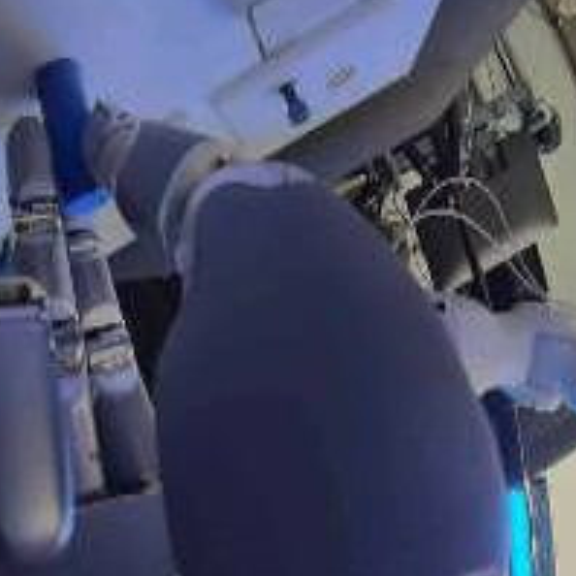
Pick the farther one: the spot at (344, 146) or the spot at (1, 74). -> The spot at (344, 146).
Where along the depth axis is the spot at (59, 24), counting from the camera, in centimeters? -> It's about 9.9 centimeters away.
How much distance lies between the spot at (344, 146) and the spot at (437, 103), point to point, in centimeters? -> Roughly 17.9 centimeters.
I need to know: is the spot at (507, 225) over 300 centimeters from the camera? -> No
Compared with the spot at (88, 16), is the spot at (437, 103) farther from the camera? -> Yes
